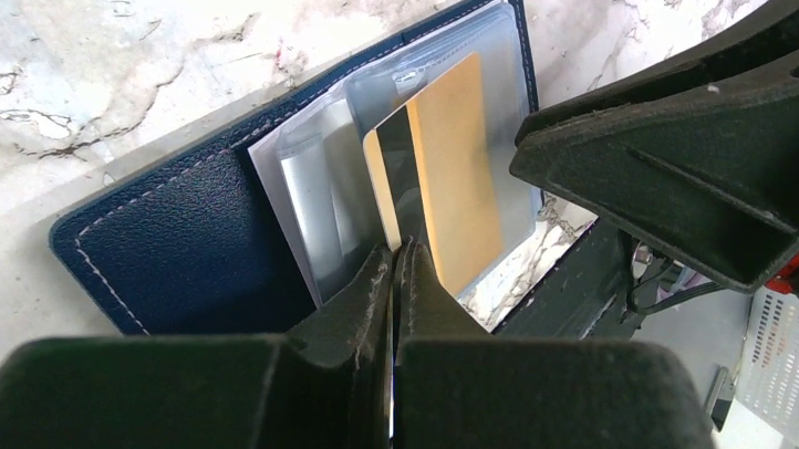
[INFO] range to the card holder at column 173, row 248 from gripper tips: 6 cm
